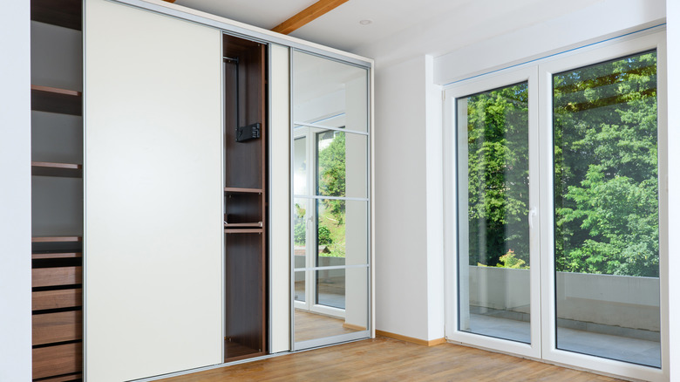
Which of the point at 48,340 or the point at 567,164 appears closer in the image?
the point at 48,340

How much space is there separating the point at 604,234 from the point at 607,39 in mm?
1280

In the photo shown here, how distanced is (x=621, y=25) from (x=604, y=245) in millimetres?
1406

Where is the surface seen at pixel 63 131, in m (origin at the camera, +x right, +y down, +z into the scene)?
(-1.99, -0.43, 3.50)

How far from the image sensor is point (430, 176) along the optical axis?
4141 millimetres

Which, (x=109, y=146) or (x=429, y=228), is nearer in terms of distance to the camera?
(x=109, y=146)

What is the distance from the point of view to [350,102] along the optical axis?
14.3 feet

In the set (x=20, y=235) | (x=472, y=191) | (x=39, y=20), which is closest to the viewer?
(x=20, y=235)

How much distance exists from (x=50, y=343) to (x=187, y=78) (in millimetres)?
1893

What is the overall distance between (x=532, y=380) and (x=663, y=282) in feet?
3.23

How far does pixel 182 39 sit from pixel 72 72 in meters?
0.90

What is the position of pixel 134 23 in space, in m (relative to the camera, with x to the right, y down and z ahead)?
(-1.35, -1.10, 3.20)

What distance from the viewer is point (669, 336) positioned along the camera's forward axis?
2.71m

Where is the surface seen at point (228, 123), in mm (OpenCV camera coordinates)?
(-951, -578, 4156)

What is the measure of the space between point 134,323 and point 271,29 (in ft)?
8.52

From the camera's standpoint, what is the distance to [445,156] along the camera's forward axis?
13.9 ft

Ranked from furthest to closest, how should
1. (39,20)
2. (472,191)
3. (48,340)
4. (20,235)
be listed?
1. (472,191)
2. (39,20)
3. (48,340)
4. (20,235)

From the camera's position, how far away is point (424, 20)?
13.4 feet

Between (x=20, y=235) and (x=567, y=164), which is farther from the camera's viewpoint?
(x=567, y=164)

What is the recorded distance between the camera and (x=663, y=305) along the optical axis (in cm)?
290

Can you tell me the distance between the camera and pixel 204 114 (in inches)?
138

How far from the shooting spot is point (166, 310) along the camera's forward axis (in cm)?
326

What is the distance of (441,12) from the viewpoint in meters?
3.91
